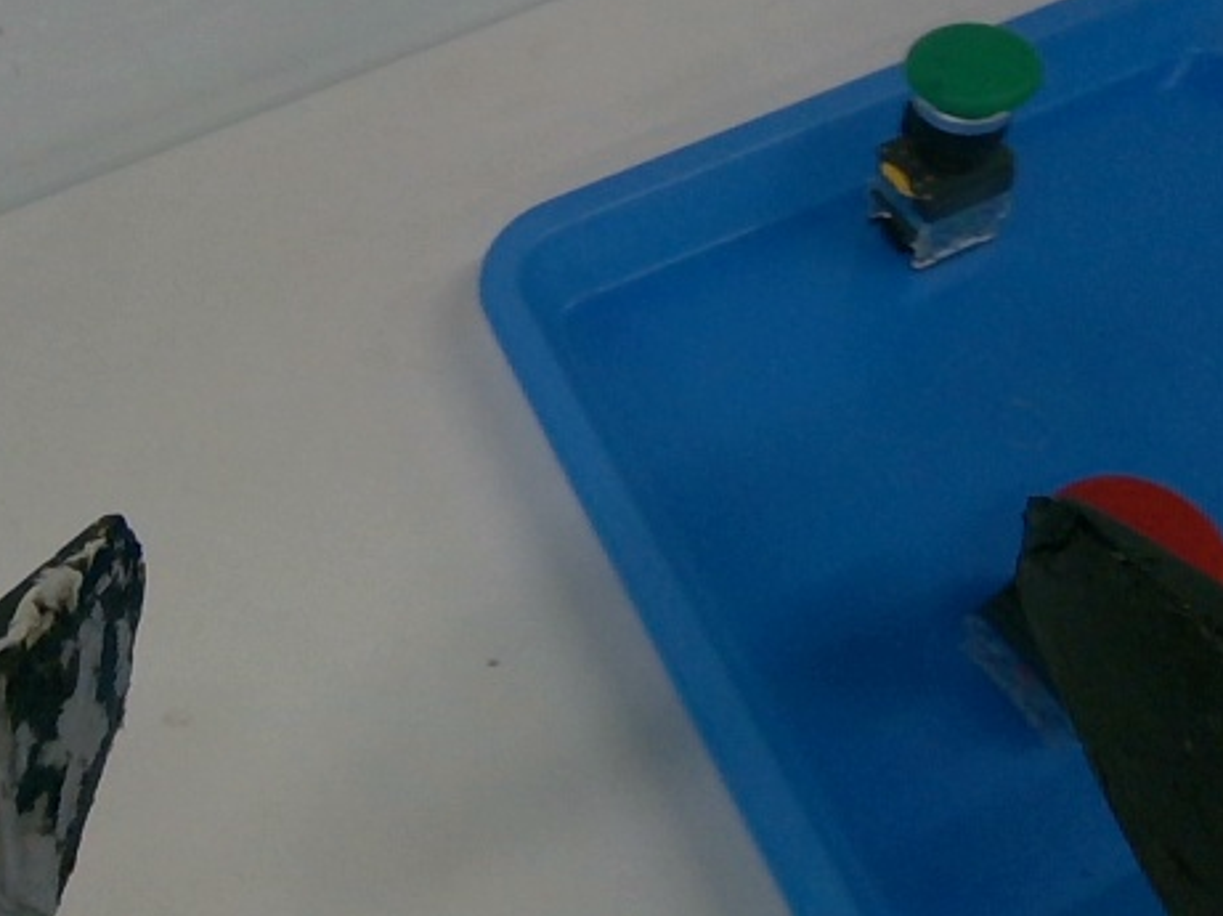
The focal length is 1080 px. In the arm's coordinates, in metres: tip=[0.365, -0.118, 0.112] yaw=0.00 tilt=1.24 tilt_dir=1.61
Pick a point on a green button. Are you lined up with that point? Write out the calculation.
Green button: pixel (969, 70)
Spot straight below the gripper: below the picture
Offset right in the picture ≈ 0.119 m
Offset up in the picture ≈ 0.209 m
Picture right, in the arm's axes = (cos(yaw), sin(yaw)) = (cos(0.00), sin(0.00)) = (1.000, 0.000)
Picture up, in the arm's axes = (-sin(yaw), cos(yaw)) = (0.000, 1.000)
Move = offset right × picture right + offset up × picture up = 0.119 × (1.000, 0.000) + 0.209 × (0.000, 1.000) = (0.119, 0.209) m
Goal = tip + move = (0.365, -0.118) + (0.119, 0.209) = (0.484, 0.091) m
Length of the move = √(0.119² + 0.209²) = 0.241 m
Lined up (within 0.02 m)? 0.241 ≥ 0.02, so no
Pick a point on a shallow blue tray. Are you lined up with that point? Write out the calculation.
Shallow blue tray: pixel (805, 428)
Spot straight below the gripper: below the picture
Offset right in the picture ≈ 0.063 m
Offset up in the picture ≈ 0.140 m
Picture right, in the arm's axes = (cos(yaw), sin(yaw)) = (cos(0.00), sin(0.00)) = (1.000, 0.000)
Picture up, in the arm's axes = (-sin(yaw), cos(yaw)) = (0.000, 1.000)
Move = offset right × picture right + offset up × picture up = 0.063 × (1.000, 0.000) + 0.140 × (0.000, 1.000) = (0.063, 0.140) m
Goal = tip + move = (0.365, -0.118) + (0.063, 0.140) = (0.428, 0.022) m
Length of the move = √(0.063² + 0.140²) = 0.154 m
Lined up (within 0.02 m)? 0.154 ≥ 0.02, so no
